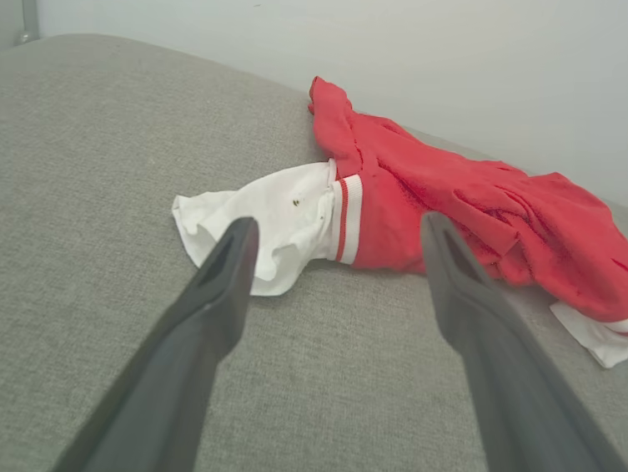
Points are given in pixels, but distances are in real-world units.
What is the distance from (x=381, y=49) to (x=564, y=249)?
18.20 inches

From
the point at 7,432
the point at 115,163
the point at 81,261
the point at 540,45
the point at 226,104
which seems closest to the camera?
the point at 7,432

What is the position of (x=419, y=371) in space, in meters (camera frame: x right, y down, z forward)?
(0.058, 0.074, 0.227)

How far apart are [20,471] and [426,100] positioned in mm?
638

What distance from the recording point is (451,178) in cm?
26.3

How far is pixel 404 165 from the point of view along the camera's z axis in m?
0.277

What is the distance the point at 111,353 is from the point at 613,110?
75.5cm

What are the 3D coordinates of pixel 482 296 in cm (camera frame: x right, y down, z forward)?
(3.2, 1.1, 7.5)

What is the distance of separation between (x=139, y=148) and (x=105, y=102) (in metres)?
0.074

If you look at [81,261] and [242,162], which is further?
[242,162]

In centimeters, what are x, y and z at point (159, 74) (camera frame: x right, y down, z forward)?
(-15.1, -15.9, 40.4)

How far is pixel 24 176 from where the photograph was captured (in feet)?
0.832

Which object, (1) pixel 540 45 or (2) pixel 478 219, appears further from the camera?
(1) pixel 540 45

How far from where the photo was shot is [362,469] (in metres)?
0.189

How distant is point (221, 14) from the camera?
610 millimetres

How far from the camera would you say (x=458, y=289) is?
0.078m

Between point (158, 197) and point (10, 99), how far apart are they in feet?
0.515

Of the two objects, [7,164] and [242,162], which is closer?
[7,164]

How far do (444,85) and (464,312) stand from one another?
628 mm

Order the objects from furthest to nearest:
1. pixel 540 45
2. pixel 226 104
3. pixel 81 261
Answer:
pixel 540 45, pixel 226 104, pixel 81 261

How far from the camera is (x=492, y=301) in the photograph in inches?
2.91

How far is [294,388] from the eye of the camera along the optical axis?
20.5 centimetres

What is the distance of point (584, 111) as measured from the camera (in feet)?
2.000
